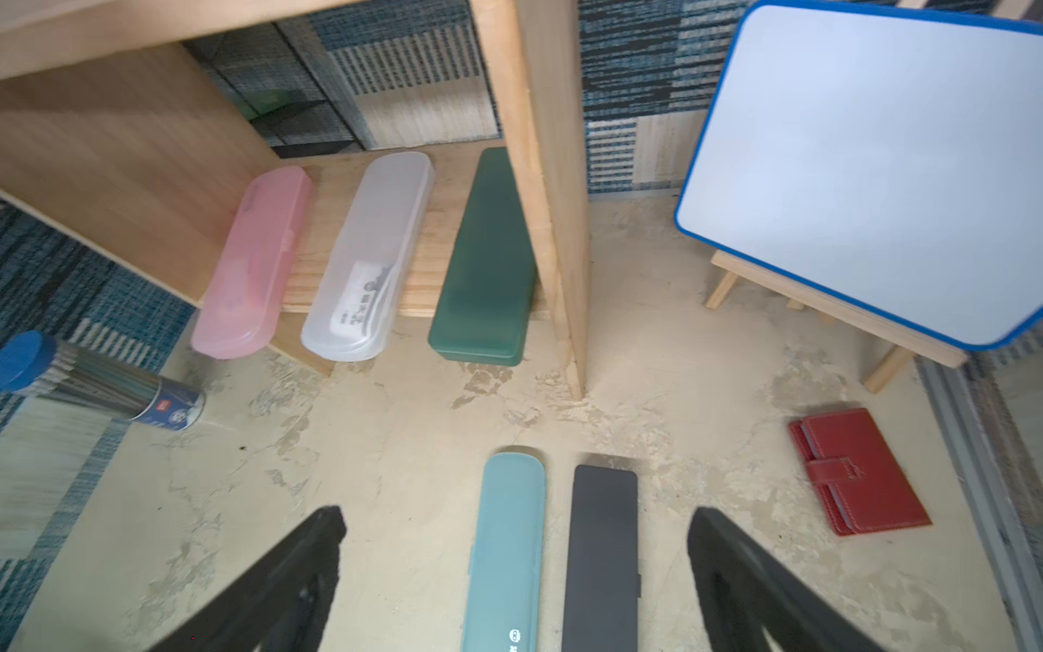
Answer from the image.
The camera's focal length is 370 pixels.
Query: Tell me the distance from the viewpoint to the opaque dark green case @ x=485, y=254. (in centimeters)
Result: 30.5 cm
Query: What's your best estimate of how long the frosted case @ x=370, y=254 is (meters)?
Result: 0.223 m
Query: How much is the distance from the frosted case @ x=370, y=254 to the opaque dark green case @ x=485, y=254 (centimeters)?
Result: 11.6 cm
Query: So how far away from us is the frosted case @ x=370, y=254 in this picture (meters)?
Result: 0.340 m
